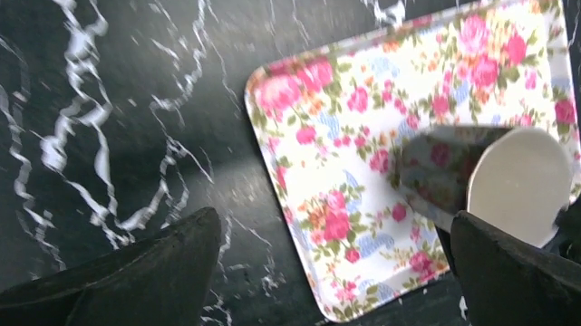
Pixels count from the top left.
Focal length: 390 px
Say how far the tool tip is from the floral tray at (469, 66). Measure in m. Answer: 0.248 m
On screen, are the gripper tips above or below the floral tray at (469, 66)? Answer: below
